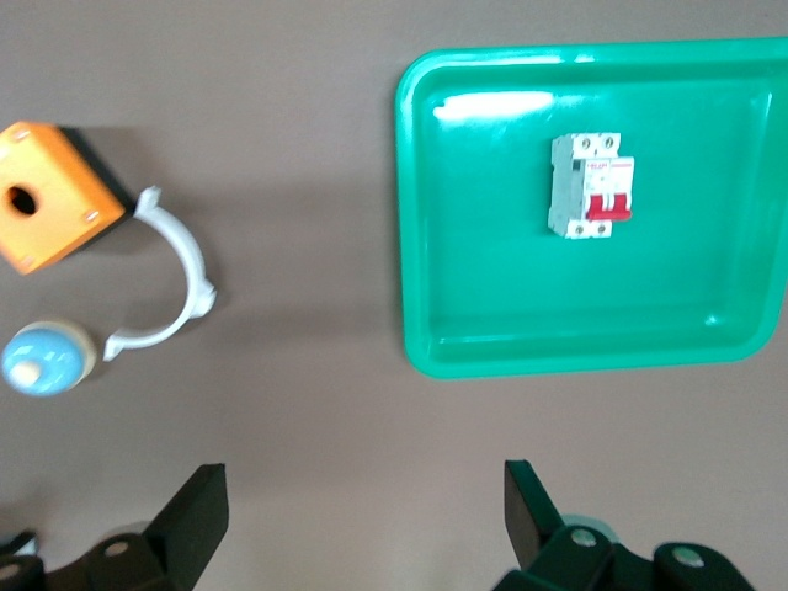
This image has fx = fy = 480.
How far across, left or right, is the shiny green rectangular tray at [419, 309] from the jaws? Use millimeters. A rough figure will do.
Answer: right: 32 mm
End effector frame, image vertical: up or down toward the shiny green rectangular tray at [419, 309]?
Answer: up
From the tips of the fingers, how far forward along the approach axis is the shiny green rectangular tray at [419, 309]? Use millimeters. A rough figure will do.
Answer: 252 mm
